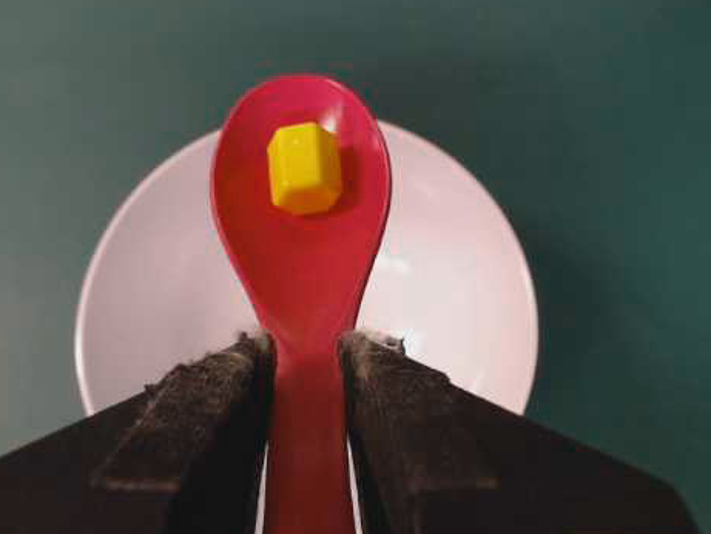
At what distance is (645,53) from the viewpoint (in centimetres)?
43.1

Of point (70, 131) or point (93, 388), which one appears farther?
point (70, 131)

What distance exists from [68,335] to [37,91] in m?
0.113

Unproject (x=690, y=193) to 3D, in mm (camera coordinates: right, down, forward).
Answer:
(135, -29, 411)

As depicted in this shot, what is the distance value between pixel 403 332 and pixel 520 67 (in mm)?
127

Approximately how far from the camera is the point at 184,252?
0.369 meters

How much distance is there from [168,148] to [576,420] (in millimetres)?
202

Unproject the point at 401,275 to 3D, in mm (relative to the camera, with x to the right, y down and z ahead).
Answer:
(18, 3, 397)

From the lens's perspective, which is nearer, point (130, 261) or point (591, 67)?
point (130, 261)

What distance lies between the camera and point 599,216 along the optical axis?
0.410 metres

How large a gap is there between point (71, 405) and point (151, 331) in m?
0.063

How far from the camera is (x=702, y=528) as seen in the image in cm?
37.2

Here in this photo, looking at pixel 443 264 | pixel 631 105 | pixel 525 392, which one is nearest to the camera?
pixel 525 392

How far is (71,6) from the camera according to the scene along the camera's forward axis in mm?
454

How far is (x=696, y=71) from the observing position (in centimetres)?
42.8

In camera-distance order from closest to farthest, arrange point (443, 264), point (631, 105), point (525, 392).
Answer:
point (525, 392) < point (443, 264) < point (631, 105)

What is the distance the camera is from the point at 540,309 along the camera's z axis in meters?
0.399

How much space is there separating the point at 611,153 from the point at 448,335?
10.8cm

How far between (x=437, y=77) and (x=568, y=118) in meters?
0.057

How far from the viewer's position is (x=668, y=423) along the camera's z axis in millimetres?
383

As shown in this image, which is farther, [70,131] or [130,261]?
[70,131]

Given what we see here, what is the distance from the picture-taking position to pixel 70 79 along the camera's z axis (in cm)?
44.2

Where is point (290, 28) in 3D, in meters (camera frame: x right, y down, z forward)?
(-0.028, -0.104, 0.444)
